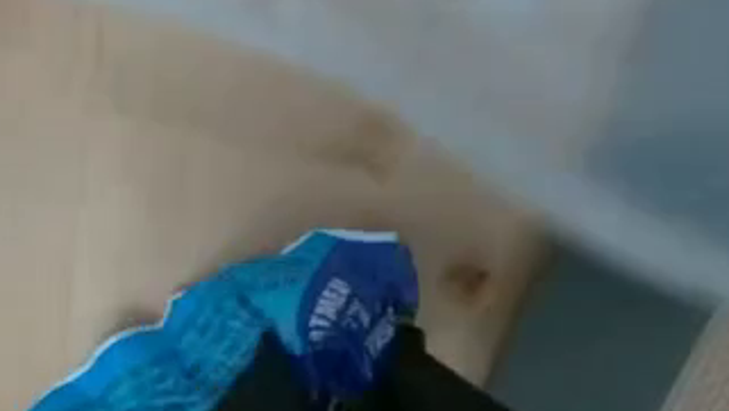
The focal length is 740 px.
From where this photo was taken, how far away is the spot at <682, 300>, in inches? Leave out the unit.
4.7

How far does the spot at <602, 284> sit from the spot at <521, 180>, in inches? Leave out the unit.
0.8

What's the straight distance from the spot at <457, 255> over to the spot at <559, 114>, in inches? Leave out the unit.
1.0

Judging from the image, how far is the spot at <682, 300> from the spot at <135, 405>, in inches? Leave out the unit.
3.3

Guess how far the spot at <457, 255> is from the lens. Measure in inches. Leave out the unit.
4.6

